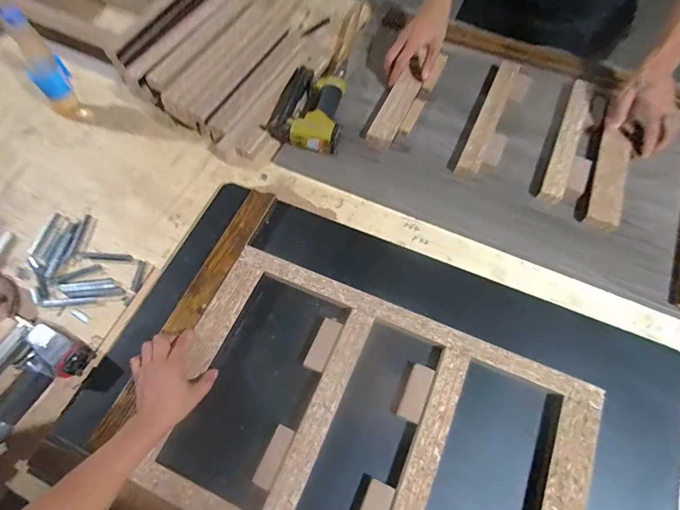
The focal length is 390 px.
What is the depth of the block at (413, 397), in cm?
55.2
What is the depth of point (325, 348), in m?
0.576
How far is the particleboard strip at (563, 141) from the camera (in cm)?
73.1
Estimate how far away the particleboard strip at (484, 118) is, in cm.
76.6
